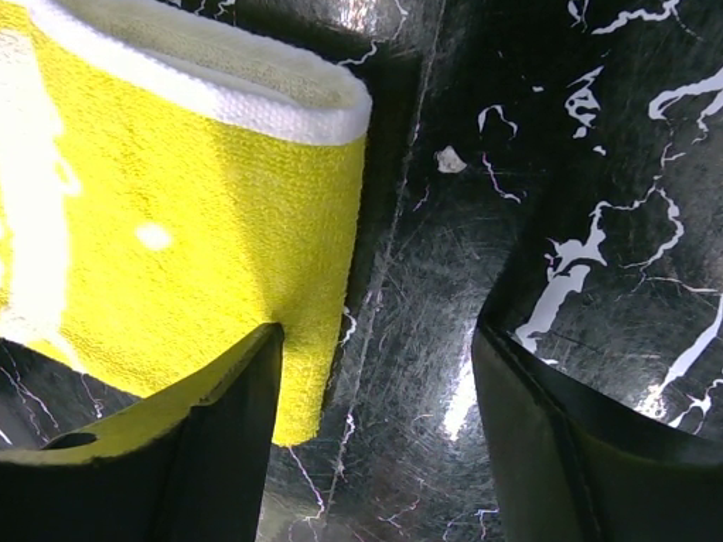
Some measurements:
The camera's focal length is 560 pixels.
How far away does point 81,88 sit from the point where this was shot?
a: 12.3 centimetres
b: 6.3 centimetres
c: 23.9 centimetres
a
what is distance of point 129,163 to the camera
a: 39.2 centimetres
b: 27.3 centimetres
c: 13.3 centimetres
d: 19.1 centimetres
c
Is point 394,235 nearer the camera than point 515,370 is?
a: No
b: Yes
a
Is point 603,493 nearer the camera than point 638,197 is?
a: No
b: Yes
b
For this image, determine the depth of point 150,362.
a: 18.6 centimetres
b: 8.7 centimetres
a
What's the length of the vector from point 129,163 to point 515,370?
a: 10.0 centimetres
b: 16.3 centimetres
a
